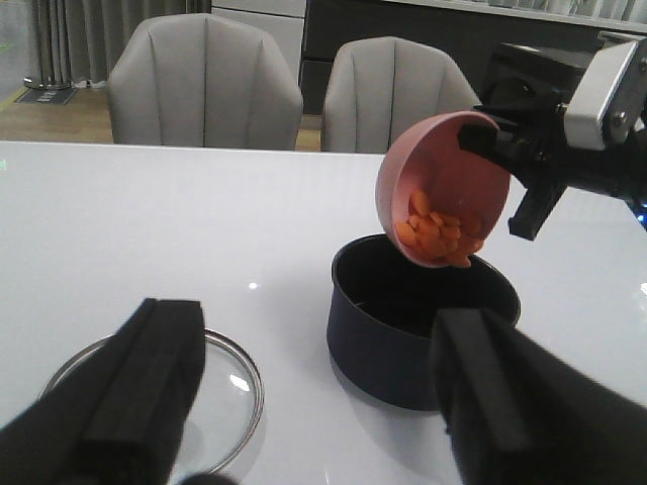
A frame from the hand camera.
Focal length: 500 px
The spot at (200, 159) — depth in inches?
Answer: around 34.5 inches
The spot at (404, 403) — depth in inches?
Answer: around 16.7 inches
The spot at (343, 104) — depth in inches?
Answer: around 48.3 inches
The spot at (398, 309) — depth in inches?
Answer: around 21.5 inches
